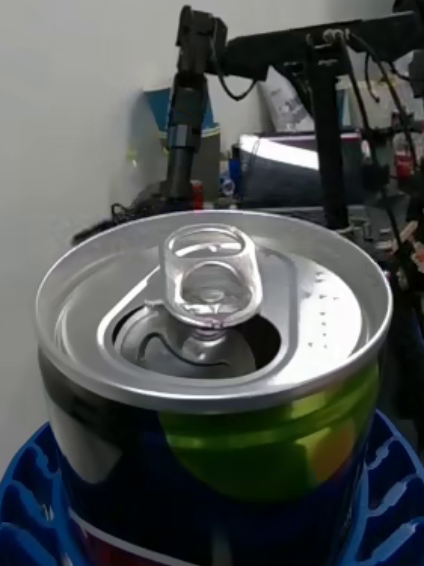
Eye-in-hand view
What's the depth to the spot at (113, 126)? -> roughly 1.72 metres
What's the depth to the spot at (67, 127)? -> roughly 1.57 metres
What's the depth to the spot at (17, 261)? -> roughly 1.53 metres
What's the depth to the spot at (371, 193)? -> roughly 1.80 metres
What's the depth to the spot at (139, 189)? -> roughly 1.86 metres
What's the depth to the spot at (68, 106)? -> roughly 1.56 metres
